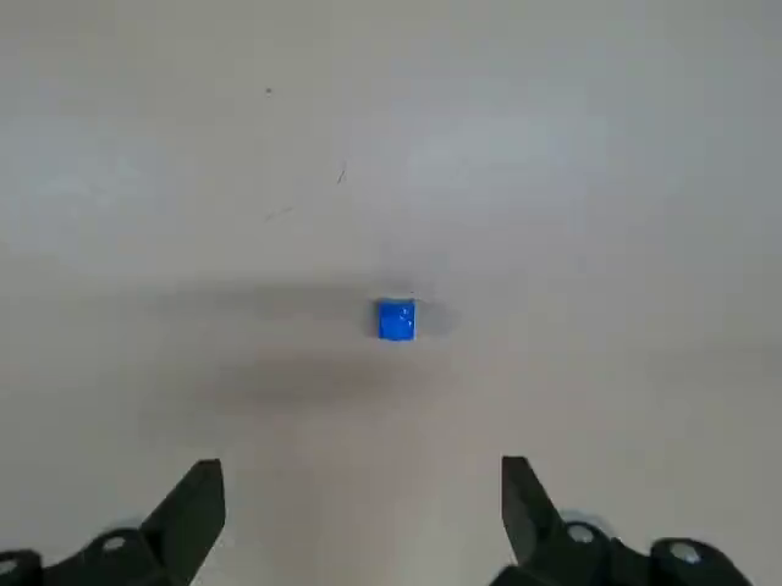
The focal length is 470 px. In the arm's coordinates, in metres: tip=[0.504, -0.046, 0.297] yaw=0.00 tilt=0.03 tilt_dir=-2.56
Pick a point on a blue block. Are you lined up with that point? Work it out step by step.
Blue block: pixel (395, 311)
Where the gripper would land: (391, 318)
Error right in the image ≈ 0.004 m
Error up in the image ≈ 0.005 m
Image right, in the arm's axes = (cos(yaw), sin(yaw)) = (cos(0.00), sin(0.00)) = (1.000, 0.000)
Image up, in the arm's axes = (-sin(yaw), cos(yaw)) = (0.000, 1.000)
Move = error right × image right + error up × image up = 0.004 × (1.000, 0.000) + 0.005 × (0.000, 1.000) = (0.004, 0.005) m
Goal = tip + move = (0.504, -0.046) + (0.004, 0.005) = (0.508, -0.041) m
Length of the move = √(0.004² + 0.005²) = 0.006 m
Lined up (within 0.02 m)? 0.006 < 0.02, so yes
